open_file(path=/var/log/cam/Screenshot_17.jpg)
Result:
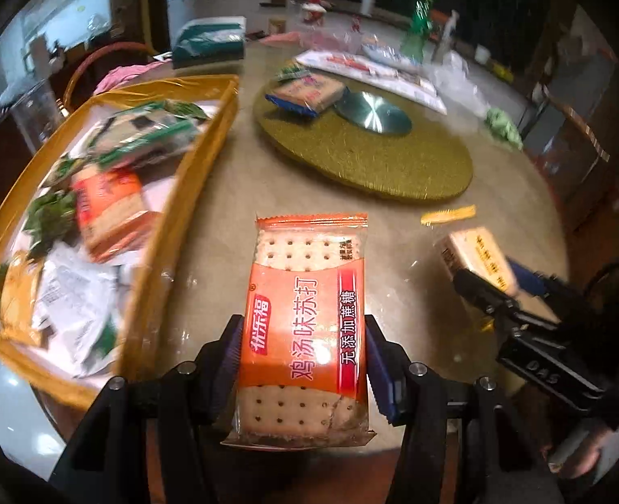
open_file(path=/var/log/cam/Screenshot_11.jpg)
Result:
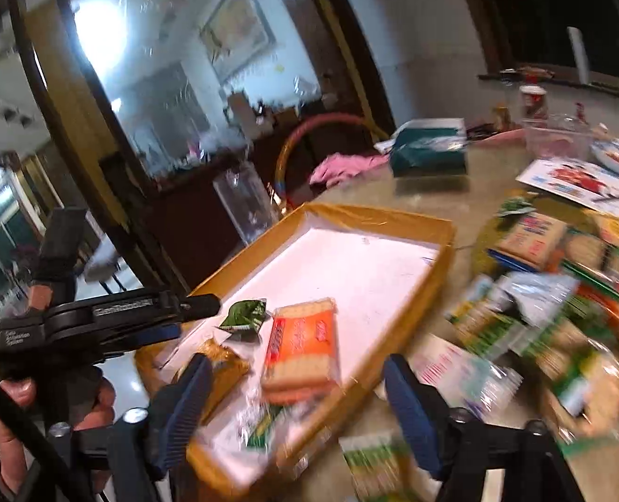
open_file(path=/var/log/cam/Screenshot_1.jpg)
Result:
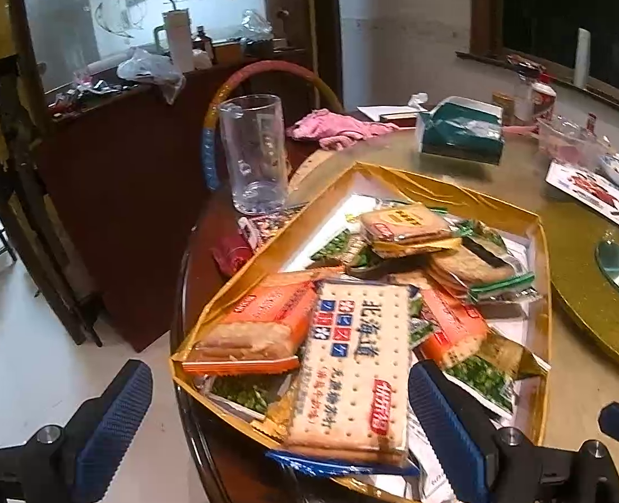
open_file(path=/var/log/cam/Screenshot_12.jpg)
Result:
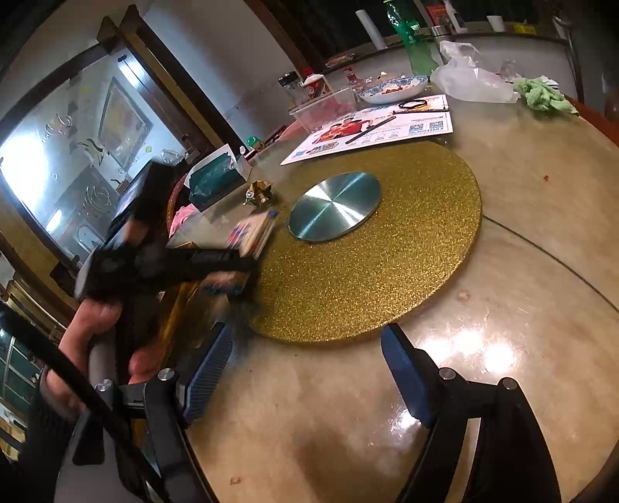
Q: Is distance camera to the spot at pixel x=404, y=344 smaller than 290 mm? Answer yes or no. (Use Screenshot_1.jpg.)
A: yes
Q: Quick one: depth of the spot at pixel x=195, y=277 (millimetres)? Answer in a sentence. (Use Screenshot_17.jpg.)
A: The spot at pixel x=195, y=277 sits about 177 mm away.
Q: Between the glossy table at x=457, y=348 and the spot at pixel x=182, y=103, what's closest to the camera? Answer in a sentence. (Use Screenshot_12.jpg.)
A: The glossy table at x=457, y=348 is nearer.
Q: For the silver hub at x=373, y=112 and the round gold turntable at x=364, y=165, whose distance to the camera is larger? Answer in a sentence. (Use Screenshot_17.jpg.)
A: That would be the silver hub.
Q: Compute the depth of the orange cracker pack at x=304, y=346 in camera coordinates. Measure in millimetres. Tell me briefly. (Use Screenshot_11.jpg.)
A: 219 mm or so.
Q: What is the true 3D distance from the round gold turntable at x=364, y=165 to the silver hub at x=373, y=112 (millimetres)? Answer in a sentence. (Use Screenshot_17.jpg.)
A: It comes to 129 mm.
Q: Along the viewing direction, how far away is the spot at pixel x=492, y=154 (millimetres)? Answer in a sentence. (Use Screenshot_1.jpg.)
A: Its depth is about 494 mm.
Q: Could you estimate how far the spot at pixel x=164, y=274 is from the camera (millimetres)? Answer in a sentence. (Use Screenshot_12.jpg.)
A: That's 138 mm.
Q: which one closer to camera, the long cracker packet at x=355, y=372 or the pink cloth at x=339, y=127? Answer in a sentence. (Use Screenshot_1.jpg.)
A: It looks like the long cracker packet is nearer.
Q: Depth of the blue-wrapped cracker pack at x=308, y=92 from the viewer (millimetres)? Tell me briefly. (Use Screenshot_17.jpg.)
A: Roughly 261 mm from the viewpoint.
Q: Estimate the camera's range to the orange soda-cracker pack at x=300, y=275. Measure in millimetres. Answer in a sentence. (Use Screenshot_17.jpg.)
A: It's about 117 mm away.
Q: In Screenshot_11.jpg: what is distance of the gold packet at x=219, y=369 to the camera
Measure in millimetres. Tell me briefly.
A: Roughly 231 mm.
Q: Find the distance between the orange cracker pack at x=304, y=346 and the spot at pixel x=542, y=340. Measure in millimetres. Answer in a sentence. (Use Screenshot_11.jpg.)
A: It's about 181 mm.
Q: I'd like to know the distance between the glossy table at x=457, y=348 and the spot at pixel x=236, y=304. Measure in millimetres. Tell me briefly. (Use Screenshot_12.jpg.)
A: Somewhere around 217 mm.
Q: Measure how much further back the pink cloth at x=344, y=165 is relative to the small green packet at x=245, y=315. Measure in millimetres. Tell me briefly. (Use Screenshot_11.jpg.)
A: 378 mm.
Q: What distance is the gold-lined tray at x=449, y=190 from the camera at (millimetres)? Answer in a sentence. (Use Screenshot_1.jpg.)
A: Its depth is about 359 mm.
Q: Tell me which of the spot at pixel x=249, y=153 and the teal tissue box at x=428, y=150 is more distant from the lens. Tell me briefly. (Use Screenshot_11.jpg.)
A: Looks like the spot at pixel x=249, y=153.
